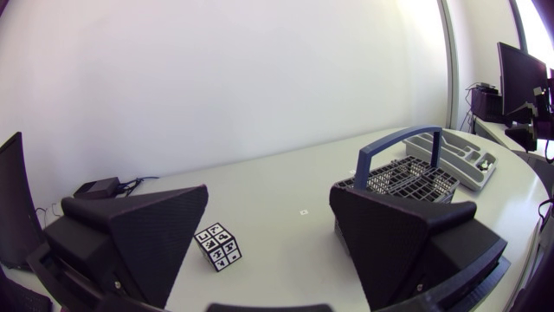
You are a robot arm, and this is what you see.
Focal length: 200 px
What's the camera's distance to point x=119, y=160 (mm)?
around 672 mm
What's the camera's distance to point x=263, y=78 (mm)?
around 714 mm
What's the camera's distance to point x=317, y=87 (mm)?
around 767 mm
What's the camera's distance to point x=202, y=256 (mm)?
around 339 mm
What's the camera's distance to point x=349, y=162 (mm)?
around 631 mm
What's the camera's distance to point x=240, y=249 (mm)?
around 354 mm
